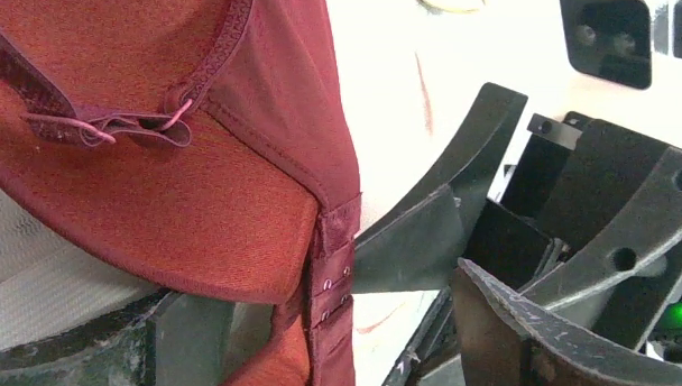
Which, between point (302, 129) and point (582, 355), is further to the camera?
point (302, 129)

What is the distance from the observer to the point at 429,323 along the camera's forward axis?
0.39 m

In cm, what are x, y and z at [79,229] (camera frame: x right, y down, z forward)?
(-5.6, 0.8, 10.5)

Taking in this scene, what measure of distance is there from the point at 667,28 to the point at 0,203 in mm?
215

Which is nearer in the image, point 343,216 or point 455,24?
point 343,216

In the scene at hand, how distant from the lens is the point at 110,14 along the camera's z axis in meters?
0.11

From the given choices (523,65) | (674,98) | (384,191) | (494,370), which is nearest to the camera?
(494,370)

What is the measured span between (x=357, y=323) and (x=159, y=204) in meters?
0.19

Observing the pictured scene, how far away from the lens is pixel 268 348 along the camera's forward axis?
0.483 ft

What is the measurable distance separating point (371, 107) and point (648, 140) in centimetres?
15.1

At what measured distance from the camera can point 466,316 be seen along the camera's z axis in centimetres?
12.5

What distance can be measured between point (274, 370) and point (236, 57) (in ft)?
0.30

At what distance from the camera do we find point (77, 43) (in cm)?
10.7

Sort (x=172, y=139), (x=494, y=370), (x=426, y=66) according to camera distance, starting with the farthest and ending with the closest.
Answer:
(x=426, y=66) → (x=172, y=139) → (x=494, y=370)

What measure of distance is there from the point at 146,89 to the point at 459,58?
35.0cm

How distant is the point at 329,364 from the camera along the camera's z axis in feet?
0.56

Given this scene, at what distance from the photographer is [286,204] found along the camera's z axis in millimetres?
142

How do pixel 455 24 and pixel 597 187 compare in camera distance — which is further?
pixel 455 24

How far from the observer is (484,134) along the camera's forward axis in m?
0.21

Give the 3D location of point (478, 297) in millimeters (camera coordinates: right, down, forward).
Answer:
(33, 25, 113)

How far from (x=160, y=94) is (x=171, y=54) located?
1.0 centimetres

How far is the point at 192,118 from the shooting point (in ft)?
0.41

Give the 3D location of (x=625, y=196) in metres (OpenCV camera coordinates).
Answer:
(0.103, 0.001, 0.170)
